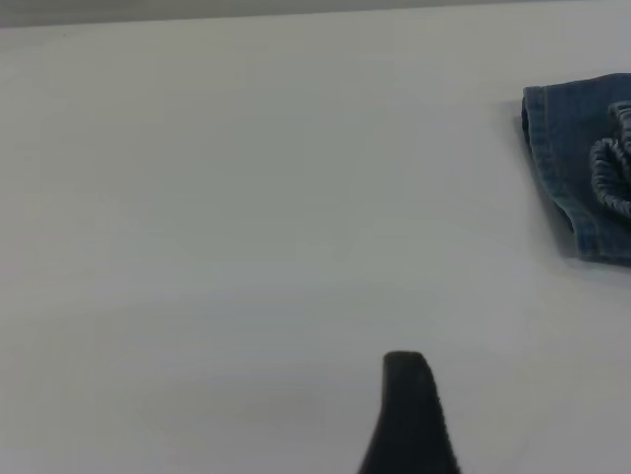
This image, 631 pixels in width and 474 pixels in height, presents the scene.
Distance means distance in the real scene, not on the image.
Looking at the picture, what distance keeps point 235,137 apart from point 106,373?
0.810ft

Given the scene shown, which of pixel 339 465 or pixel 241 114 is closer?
pixel 339 465

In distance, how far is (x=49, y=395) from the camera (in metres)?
0.452

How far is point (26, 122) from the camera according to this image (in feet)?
2.031

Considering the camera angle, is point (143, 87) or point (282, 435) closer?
point (282, 435)

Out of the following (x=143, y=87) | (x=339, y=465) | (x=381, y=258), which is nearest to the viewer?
(x=339, y=465)

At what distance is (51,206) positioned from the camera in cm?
55.7

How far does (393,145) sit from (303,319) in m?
0.199

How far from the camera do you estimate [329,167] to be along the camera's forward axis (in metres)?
0.585

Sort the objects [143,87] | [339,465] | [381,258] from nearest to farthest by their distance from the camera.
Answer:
1. [339,465]
2. [381,258]
3. [143,87]

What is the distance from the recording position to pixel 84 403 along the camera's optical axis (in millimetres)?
449

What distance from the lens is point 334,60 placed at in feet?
2.219

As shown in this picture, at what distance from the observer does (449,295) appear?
1.647 feet

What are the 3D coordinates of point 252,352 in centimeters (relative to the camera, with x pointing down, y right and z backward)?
(8.2, -4.5, -47.3)

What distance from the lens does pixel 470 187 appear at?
0.569 metres

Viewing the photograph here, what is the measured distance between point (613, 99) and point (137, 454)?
1.606 feet

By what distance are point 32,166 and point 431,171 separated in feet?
1.135

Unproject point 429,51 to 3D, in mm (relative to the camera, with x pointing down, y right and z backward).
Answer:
(-187, 115, -683)

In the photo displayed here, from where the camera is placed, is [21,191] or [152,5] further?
[152,5]

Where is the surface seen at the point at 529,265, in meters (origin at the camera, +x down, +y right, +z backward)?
(0.022, 0.165, -0.519)

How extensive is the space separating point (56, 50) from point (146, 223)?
0.845 feet

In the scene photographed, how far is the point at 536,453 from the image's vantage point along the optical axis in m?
0.428

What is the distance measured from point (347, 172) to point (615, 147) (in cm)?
21.3
